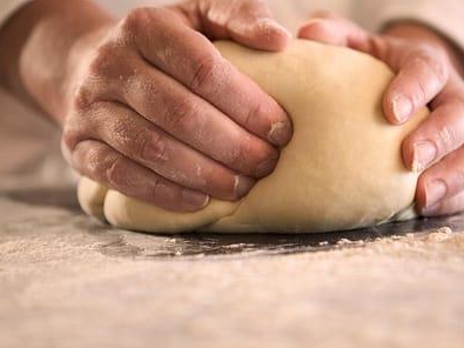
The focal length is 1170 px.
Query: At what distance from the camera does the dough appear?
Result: Around 69.5 cm.
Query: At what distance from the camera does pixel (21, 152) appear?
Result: Around 98.3 cm.
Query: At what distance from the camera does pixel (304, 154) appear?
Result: Around 69.7 cm.
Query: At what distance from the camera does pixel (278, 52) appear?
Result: Around 72.2 cm.
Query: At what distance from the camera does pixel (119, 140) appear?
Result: Around 70.7 cm.
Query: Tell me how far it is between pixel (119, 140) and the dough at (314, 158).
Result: approx 11.8 cm
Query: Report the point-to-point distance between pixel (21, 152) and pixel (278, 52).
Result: Looks like 34.6 cm.
